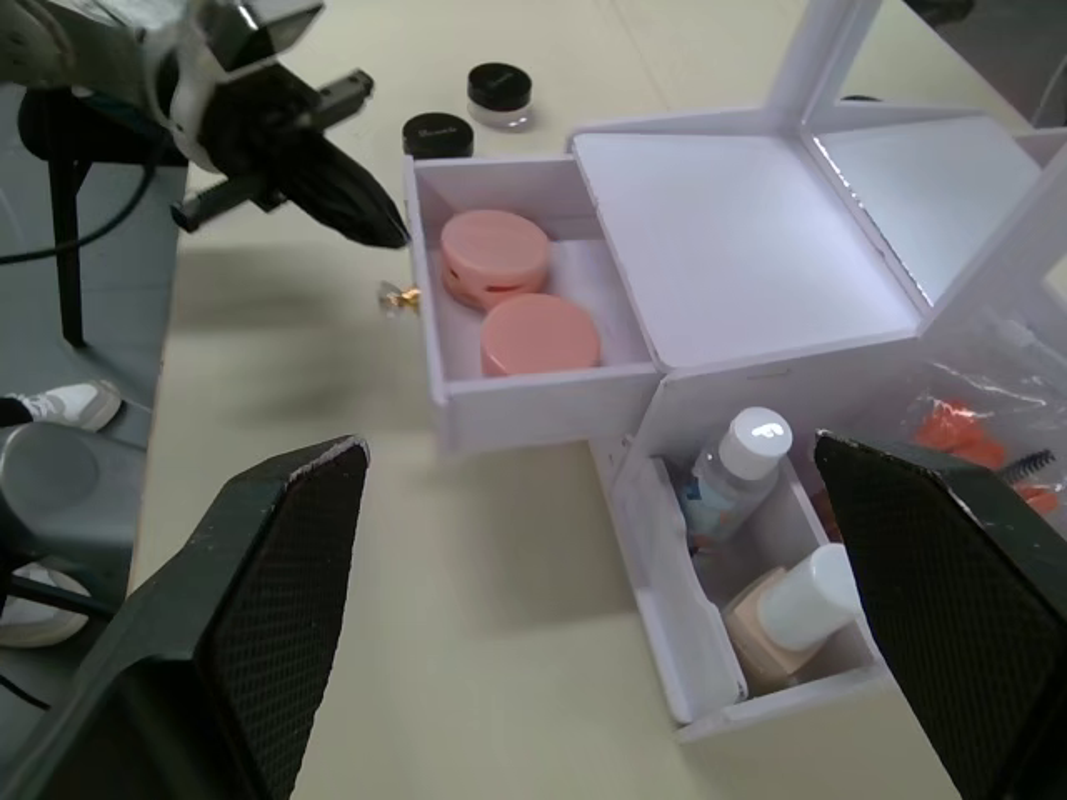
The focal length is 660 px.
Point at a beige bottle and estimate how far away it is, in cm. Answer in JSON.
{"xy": [779, 620], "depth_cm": 23.4}
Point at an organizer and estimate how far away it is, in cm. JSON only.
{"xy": [742, 275], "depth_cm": 28.7}
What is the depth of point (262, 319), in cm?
39.4
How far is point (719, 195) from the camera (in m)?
0.32
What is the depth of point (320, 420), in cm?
36.0
